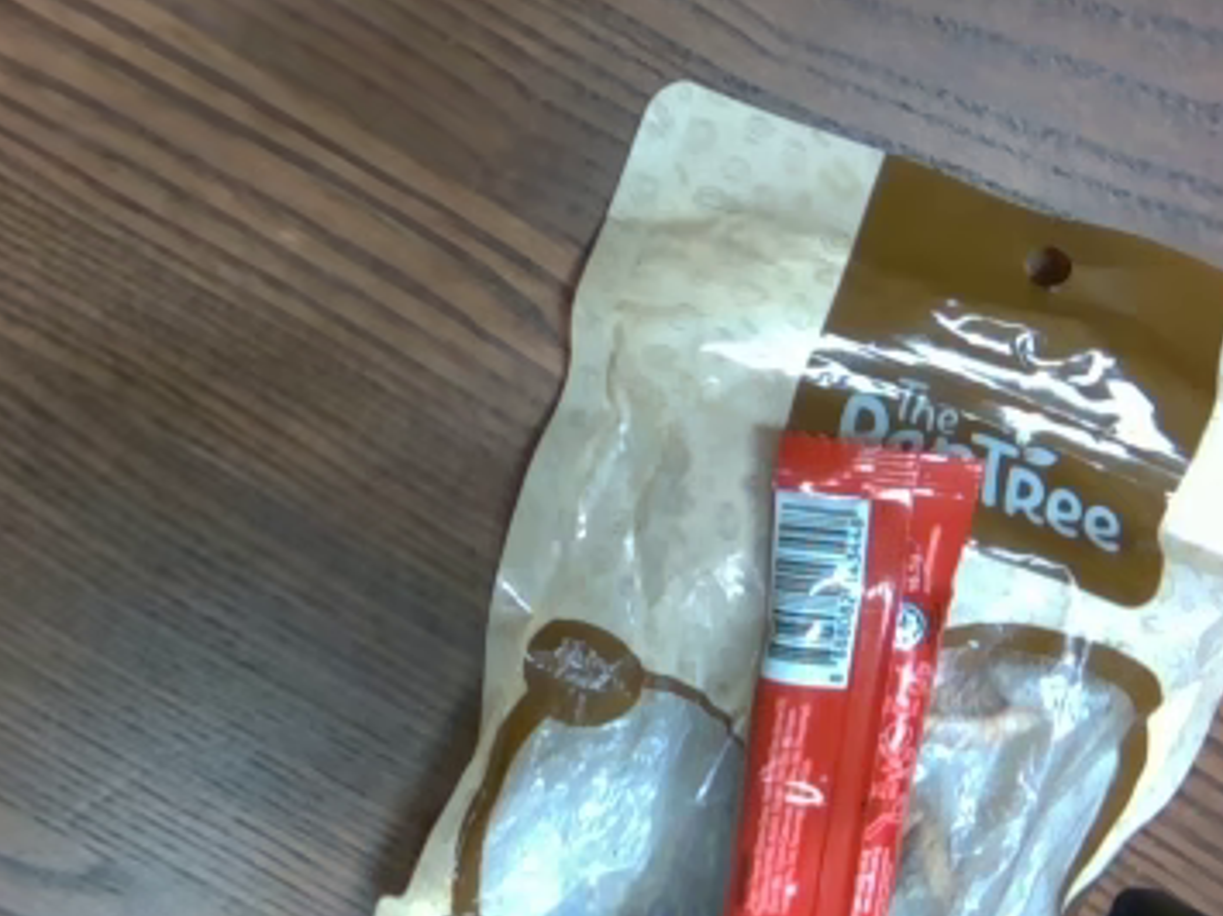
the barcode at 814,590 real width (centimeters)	1.4
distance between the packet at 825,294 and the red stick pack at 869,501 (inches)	1.5
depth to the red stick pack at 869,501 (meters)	0.187
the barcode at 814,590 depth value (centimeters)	18.9
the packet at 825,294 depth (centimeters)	19.7
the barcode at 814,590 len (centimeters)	3.2
